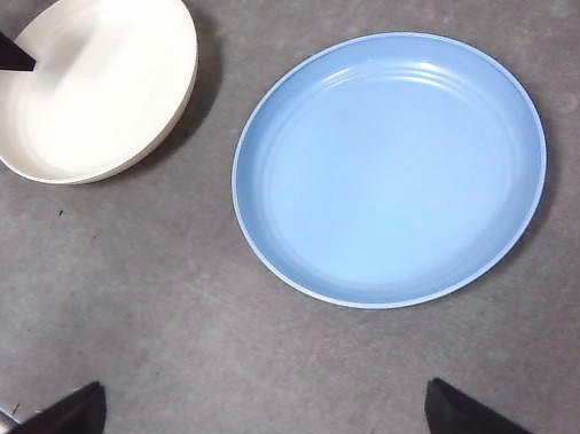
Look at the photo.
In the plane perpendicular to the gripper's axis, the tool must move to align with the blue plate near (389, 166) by 8 cm right and 1 cm up.
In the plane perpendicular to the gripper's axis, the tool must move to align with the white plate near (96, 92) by 15 cm left and 6 cm up.
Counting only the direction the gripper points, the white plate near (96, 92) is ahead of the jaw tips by 37 cm.
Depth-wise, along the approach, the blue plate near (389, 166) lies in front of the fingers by 26 cm.
